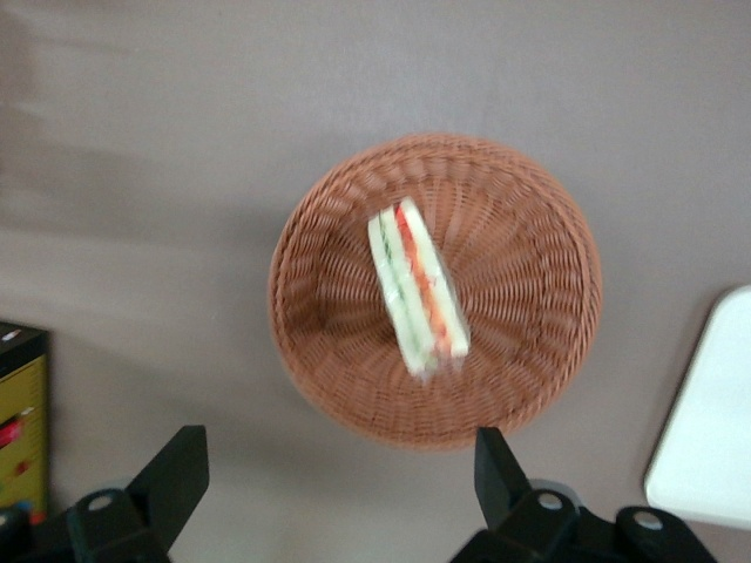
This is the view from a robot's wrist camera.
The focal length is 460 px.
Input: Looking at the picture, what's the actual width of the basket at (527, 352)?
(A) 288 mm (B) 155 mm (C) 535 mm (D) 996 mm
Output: (A) 288 mm
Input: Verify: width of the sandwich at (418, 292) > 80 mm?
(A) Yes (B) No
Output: (B) No
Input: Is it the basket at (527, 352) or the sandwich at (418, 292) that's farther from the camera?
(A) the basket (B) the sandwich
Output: (A) the basket
